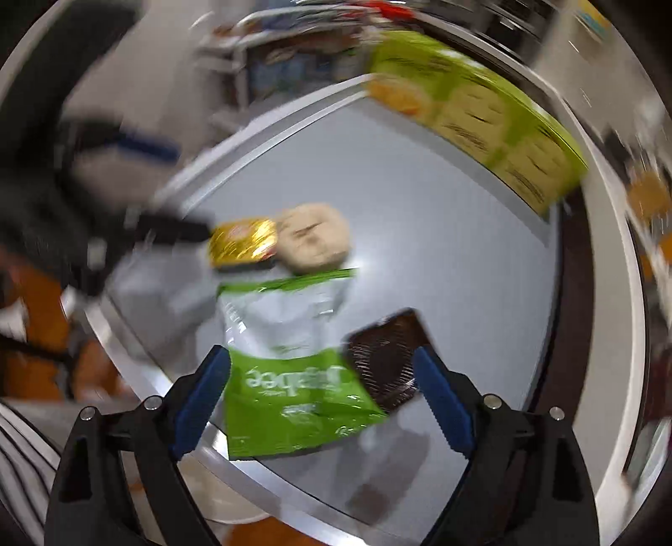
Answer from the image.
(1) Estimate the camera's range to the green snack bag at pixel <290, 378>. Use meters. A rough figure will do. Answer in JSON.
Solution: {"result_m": 0.14}
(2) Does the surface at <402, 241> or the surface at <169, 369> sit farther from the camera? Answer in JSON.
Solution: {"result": "surface at <402, 241>"}
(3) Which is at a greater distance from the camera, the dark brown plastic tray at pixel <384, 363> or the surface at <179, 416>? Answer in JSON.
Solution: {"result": "dark brown plastic tray at pixel <384, 363>"}
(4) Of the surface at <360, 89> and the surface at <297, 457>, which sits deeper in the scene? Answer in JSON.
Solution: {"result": "surface at <360, 89>"}
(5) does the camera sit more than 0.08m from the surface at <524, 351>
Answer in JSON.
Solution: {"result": true}
